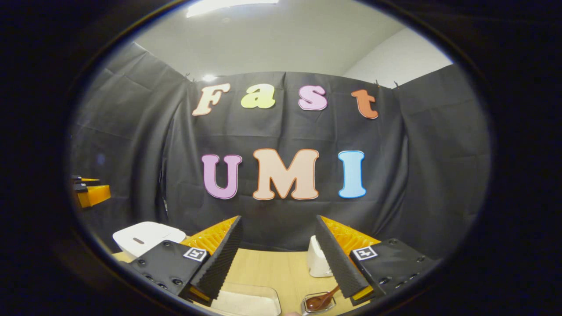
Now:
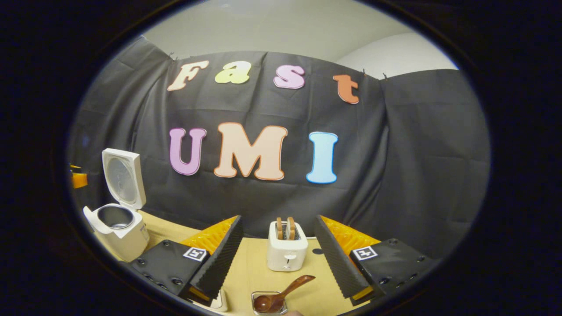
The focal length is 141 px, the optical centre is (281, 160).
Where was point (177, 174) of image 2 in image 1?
[213, 198]
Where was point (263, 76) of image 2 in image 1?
[287, 98]
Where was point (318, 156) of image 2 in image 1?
[348, 174]
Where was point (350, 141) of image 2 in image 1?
[375, 155]
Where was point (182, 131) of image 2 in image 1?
[216, 157]
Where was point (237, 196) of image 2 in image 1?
[276, 216]
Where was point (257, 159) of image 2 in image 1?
[293, 181]
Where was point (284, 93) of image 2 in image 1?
[310, 115]
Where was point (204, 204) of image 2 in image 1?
[243, 224]
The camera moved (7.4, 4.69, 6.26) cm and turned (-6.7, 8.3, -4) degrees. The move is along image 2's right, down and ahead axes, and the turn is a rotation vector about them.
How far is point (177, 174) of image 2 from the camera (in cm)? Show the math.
Same point in image 1: (213, 198)
Lens distortion: too large to triangulate
Depth ≈ 64.0 cm
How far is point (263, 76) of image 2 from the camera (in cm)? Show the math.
Same point in image 1: (287, 98)
Lens distortion: too large to triangulate
Depth ≈ 79.8 cm
